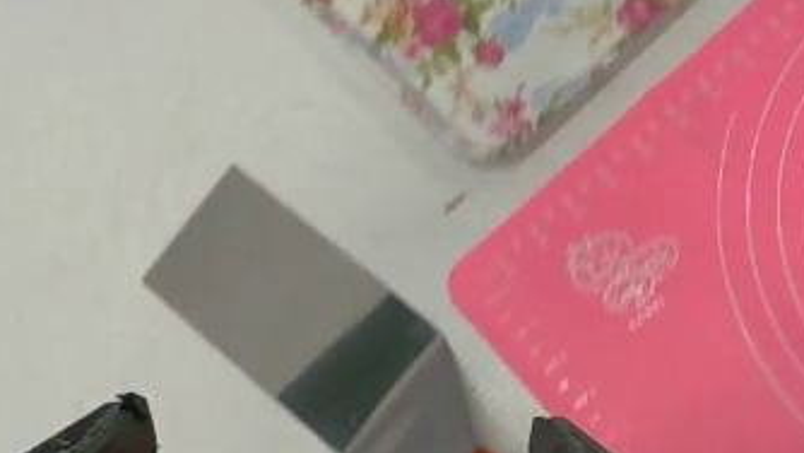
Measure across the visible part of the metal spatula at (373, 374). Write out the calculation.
Real size ≈ 6.9 cm
Endpoints: (321, 438), (421, 318)
Size in pixels = √((421 - 321)² + (438 - 318)²) = 156 px
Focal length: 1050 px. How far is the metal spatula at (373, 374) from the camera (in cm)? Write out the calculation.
Distance from the camera = focal length · real size / size in pixels = 1050 · 6.9 / 156 = 46.4 cm
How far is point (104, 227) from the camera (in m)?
0.508
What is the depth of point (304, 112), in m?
0.491
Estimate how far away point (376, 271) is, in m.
0.469
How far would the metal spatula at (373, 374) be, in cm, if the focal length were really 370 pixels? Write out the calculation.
Distance from the camera = focal length · real size / size in pixels = 370 · 6.9 / 156 = 16.4 cm
